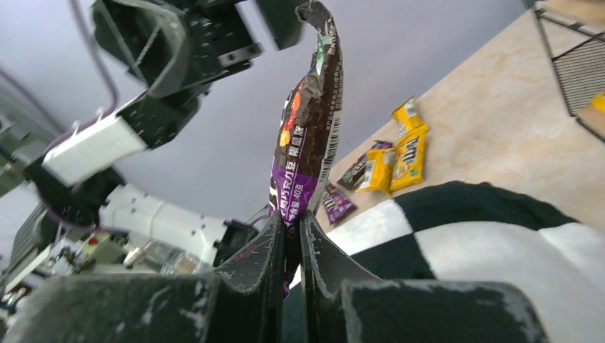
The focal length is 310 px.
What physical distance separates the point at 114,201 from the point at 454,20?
0.781 meters

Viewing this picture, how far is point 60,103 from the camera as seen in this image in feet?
2.293

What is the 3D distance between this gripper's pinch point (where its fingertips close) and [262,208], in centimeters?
74.1

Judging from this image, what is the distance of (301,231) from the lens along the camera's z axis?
0.110 meters

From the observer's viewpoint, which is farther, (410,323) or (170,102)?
(170,102)

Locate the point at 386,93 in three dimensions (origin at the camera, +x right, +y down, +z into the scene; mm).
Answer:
(206, -196, 757)

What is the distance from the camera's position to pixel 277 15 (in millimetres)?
231

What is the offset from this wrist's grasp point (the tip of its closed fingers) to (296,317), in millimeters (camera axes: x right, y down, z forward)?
(-1, 92, 91)

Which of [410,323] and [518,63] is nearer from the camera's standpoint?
[410,323]

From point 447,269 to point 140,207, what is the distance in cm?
45.7

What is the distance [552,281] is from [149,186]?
0.846m

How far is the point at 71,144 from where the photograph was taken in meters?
0.406

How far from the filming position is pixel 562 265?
20.9 centimetres

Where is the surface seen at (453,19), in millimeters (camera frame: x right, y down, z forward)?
(342, -349, 693)

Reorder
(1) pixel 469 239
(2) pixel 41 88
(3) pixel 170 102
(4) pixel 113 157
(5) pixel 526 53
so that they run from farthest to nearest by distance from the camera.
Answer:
(2) pixel 41 88 → (5) pixel 526 53 → (4) pixel 113 157 → (3) pixel 170 102 → (1) pixel 469 239

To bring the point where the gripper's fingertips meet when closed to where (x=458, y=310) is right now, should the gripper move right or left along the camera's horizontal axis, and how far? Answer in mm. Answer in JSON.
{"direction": "right", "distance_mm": 20}

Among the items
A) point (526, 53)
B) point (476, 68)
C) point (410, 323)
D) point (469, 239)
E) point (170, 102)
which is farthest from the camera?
point (476, 68)

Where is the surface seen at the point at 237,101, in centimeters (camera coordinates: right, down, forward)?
(-15.4, -17.2, 73.3)

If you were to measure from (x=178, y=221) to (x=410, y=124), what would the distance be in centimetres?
46.7

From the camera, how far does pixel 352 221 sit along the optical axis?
0.325 metres

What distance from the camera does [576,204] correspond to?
0.328 m

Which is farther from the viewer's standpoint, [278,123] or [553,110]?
[278,123]

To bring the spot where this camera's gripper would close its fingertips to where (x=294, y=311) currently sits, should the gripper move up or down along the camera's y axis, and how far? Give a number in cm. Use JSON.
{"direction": "down", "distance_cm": 9.0}

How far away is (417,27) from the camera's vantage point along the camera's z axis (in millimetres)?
694

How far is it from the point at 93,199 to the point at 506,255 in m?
0.525

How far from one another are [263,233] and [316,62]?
0.226 feet

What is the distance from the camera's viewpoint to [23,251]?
710mm
